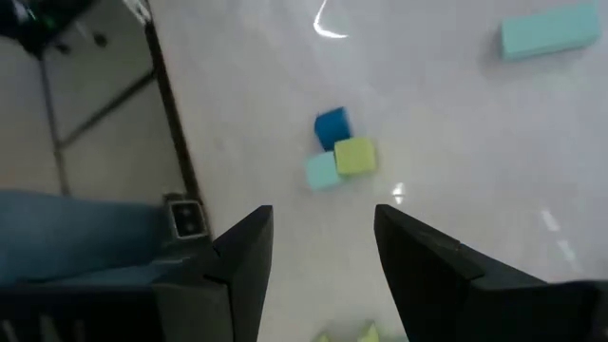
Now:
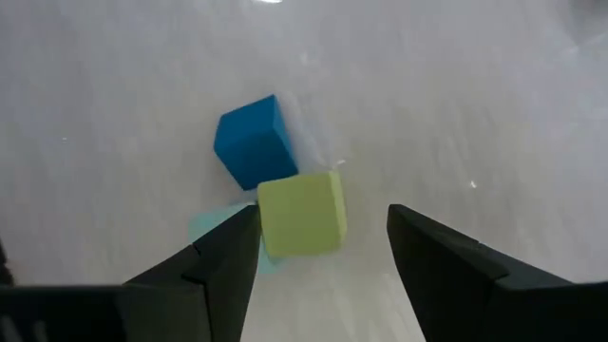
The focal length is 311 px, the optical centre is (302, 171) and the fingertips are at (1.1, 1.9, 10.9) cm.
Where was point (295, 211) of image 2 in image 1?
[352, 151]
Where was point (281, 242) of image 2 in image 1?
[346, 164]
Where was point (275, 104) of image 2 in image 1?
[342, 111]
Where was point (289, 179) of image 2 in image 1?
[349, 140]
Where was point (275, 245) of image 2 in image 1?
[342, 168]
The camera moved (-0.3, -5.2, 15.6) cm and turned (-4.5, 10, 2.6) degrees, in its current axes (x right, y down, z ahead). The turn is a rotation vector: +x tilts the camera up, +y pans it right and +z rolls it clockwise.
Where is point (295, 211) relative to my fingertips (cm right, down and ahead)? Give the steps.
Same point in image 1: (352, 151)
Lens distortion: small
Corrected for the turn = (352, 151) rotated by (4.5, -10, -2.6) degrees = (296, 126)
Disparity in y = 126 - 211 = -85 px
Pixels from centre = 126 - 171 = -45 px
Depth = (focal length · move down - pixels from centre · move ahead) / disparity = (311 · (-5.2) - (-45) · 15.6) / (-85) = (-1617.2 - (-702)) / (-85) = -915.2 / (-85) = 10.8 cm
Right of the camera = (x - centre x) · depth / focal length = (295 - 302) · 10.8 / 311 = -0.2 cm
Down from the camera = (y - centre y) · depth / focal length = (211 - 171) · 10.8 / 311 = 1.4 cm
Offset = (right, down, depth) - fingertips = (-0.2, 1.4, 10.8) - (1.1, 1.9, 10.9) = (-1.3, -0.5, -0.1) cm
Would closing now pinch that exact spot? yes
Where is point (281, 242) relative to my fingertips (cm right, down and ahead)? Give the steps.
Same point in image 1: (346, 164)
Lens distortion: small
Corrected for the turn = (346, 164) rotated by (4.5, -10, -2.6) degrees = (291, 139)
Disparity in y = 139 - 242 = -103 px
Pixels from centre = 139 - 171 = -32 px
Depth = (focal length · move down - pixels from centre · move ahead) / disparity = (311 · (-5.2) - (-32) · 15.6) / (-103) = (-1617.2 - (-499.2)) / (-103) = -1118 / (-103) = 10.9 cm
Right of the camera = (x - centre x) · depth / focal length = (281 - 302) · 10.9 / 311 = -0.7 cm
Down from the camera = (y - centre y) · depth / focal length = (242 - 171) · 10.9 / 311 = 2.5 cm
Offset = (right, down, depth) - fingertips = (-0.7, 2.5, 10.9) - (1.1, 1.9, 10.9) = (-1.8, 0.6, 0.0) cm
Would closing now pinch that exact spot? yes
